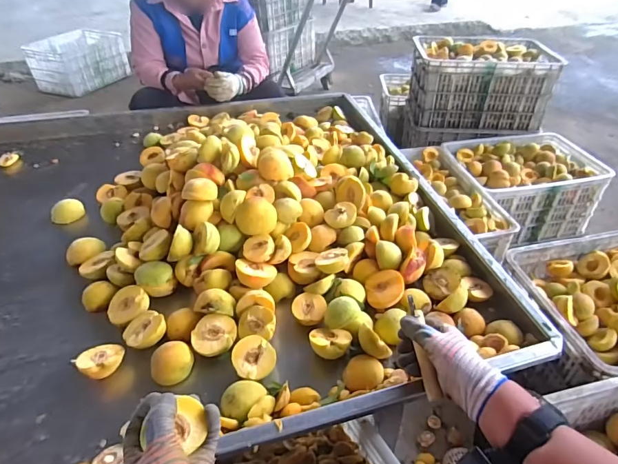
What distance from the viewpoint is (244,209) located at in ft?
2.446

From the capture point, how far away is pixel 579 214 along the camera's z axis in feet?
4.560

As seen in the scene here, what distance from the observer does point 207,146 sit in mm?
831

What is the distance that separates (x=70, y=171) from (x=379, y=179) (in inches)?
33.69

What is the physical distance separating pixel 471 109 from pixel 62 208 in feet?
4.609

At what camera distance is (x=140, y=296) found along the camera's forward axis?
701 millimetres

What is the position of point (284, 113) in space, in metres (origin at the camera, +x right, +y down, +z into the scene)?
(-0.079, -0.414, 1.363)

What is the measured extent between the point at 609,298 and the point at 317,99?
3.442ft

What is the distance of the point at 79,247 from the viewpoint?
831 mm

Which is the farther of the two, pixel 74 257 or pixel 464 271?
pixel 74 257

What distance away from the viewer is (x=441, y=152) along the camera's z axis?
140.9cm

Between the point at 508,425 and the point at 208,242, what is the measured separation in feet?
1.721

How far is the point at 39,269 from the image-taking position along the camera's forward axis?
2.675ft

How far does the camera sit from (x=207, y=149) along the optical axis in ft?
2.725

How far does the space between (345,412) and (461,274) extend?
342 mm

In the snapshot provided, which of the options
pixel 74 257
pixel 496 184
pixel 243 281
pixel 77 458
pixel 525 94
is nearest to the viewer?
pixel 77 458

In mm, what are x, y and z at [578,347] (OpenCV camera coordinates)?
(558, 237, 771)

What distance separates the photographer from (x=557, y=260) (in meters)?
1.019

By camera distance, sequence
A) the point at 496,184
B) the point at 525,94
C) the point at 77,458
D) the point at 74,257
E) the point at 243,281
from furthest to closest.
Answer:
the point at 525,94 → the point at 496,184 → the point at 74,257 → the point at 243,281 → the point at 77,458

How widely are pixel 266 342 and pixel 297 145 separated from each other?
21.89 inches

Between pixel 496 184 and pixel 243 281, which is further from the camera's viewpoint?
pixel 496 184

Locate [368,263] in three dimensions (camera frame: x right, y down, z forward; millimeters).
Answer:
(116, 59, 744)

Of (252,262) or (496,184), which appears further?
(496,184)
